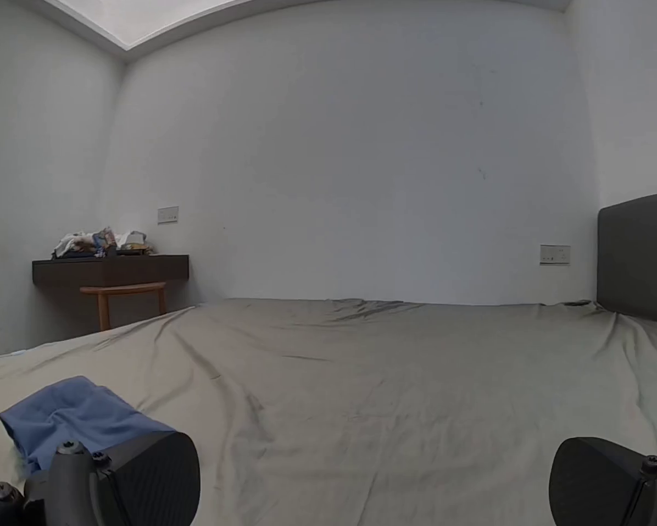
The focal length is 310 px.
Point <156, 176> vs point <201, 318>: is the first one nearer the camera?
no
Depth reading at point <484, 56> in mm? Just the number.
1349
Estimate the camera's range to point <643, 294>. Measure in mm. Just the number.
797
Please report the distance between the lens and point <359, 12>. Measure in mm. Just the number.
1521
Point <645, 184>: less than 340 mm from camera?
no
